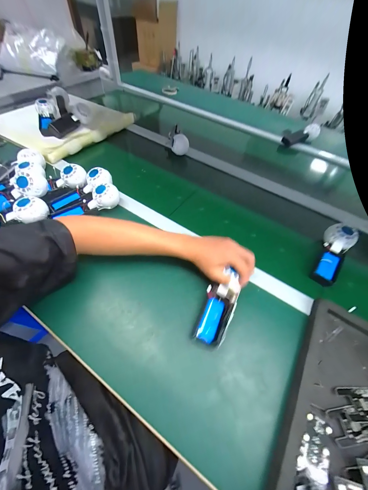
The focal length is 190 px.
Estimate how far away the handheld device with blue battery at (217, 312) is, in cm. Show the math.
Edge pixels: (231, 267), (207, 345)
Actual size ≈ 14.8 cm
Apparent size = sqrt((231 - 207)^2 + (345 - 267)^2) = 82 px
Depth = focal length * actual size / apparent size = 190 * 14.8 / 82 = 34.3 cm
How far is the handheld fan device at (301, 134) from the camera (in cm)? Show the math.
Edge pixels: (281, 141), (320, 130)
Actual size ≈ 17.7 cm
Apparent size = sqrt((320 - 281)^2 + (141 - 130)^2) = 41 px
Depth = focal length * actual size / apparent size = 190 * 17.7 / 41 = 82.0 cm
